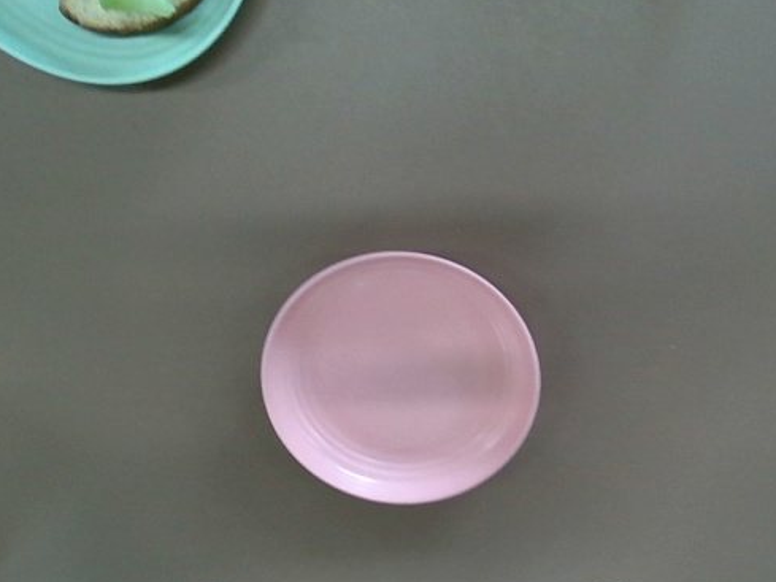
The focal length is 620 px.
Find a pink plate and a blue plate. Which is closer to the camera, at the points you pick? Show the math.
Pink plate: at (400, 368), depth ≈ 46.0 cm
Blue plate: at (16, 16), depth ≈ 35.1 cm
Comparison: 35.1 < 46.0
Closer to the camera: blue plate
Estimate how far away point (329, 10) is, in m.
0.37
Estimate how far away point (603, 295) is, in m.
0.45
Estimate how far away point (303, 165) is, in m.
0.40
